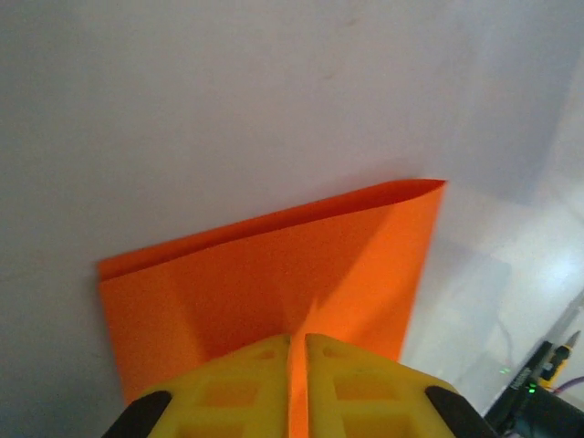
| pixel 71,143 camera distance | 5.2 centimeters |
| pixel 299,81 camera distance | 7.3 centimeters |
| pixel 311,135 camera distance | 8.1 centimeters |
